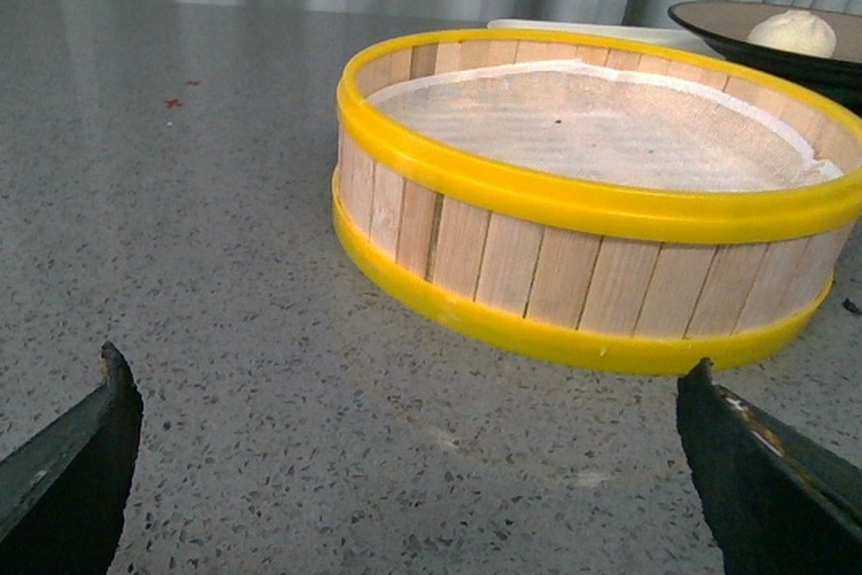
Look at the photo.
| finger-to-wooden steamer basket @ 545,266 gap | 122 mm. |
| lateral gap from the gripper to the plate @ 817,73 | 245 mm to the right. |
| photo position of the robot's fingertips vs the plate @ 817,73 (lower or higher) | Lower. |
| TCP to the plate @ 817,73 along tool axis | 269 mm. |
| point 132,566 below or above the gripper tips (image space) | Below. |
